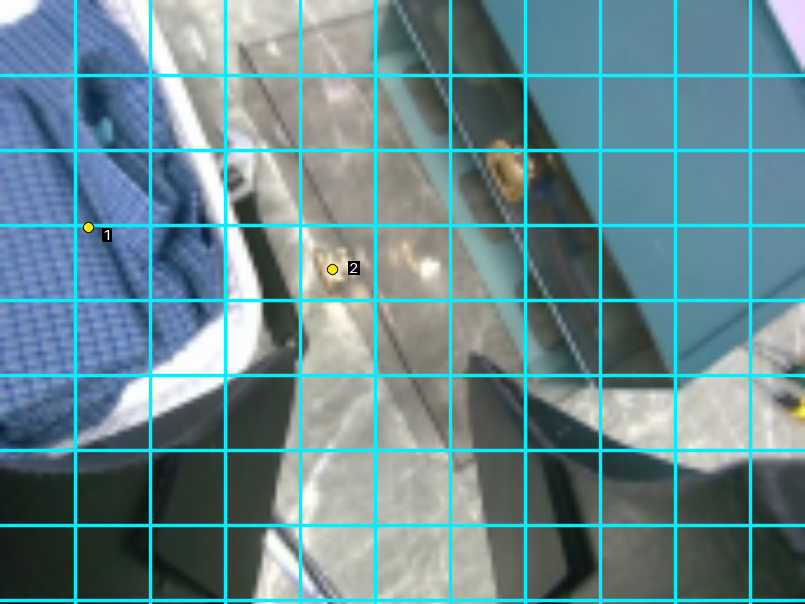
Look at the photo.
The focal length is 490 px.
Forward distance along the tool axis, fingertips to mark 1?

15.5 cm

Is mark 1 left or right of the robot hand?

left

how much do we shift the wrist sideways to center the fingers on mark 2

left by 4.5 cm

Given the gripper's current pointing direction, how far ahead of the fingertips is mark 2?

16.3 cm

